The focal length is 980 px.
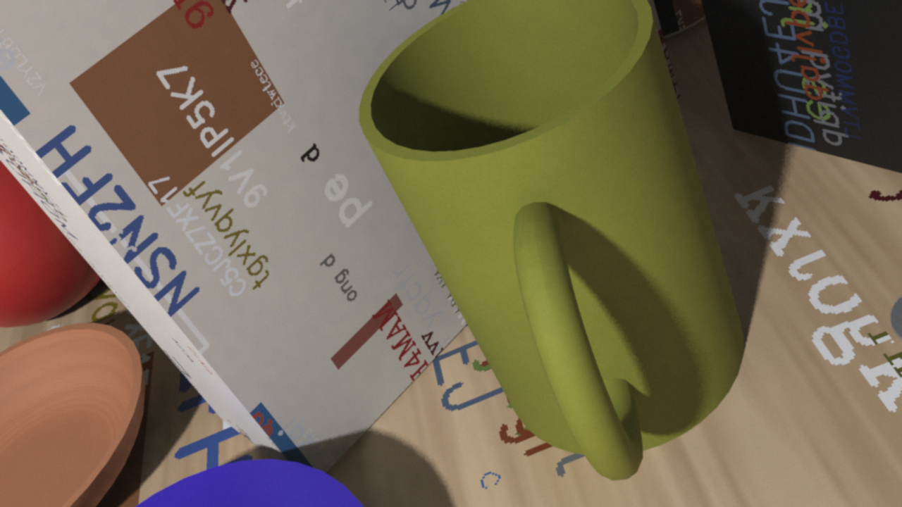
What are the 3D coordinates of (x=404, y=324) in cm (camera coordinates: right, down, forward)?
(-1.4, 2.1, 29.4)

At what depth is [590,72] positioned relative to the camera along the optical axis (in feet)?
0.821

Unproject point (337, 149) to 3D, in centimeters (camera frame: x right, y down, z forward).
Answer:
(-3.0, -2.8, 26.1)

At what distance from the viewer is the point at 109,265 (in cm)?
25.2

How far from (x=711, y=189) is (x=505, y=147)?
14.4cm

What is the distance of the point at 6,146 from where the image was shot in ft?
0.757

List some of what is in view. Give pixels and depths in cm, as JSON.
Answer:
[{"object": "mug", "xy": [578, 189], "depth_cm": 20.0}]

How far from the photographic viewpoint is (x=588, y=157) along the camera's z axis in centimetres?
19.7

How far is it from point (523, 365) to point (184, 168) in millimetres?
94

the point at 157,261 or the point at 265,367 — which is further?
the point at 265,367

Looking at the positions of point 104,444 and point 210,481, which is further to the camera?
point 104,444

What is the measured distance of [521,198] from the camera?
0.655ft

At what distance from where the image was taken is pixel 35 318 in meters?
0.389

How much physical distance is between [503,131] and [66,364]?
196 mm

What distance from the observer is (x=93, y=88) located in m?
0.213

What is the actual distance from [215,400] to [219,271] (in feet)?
0.223

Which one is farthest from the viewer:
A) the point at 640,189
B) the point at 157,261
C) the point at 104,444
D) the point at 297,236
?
the point at 104,444

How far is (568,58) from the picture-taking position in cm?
25.0
